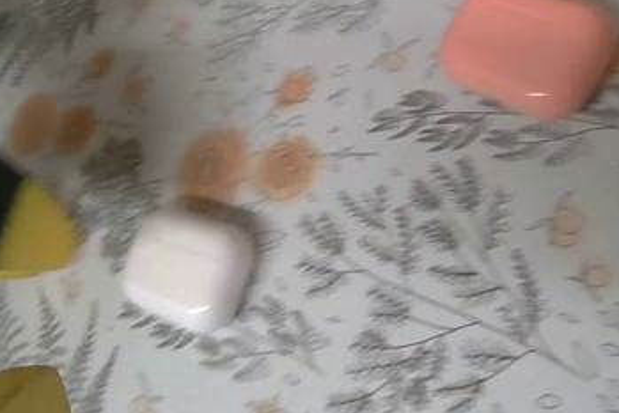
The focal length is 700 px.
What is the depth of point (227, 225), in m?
0.282
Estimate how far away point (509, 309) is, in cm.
22.9
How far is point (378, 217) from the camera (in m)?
0.266
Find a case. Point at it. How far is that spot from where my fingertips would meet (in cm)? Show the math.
Where the fingertips would meet: pixel (354, 394), depth: about 9.3 cm
Case: pixel (190, 264), depth: about 27.5 cm
Forward = object depth - fingertip depth = 27.5 - 9.3 = 18.2 cm
Right of the fingertips: about -6.3 cm
Down from the fingertips: about 1.8 cm
Total distance = sqrt(forward^2 + right^2 + down^2) = sqrt(18.2^2 + (-6.3)^2 + 1.8^2) = 19.3 cm
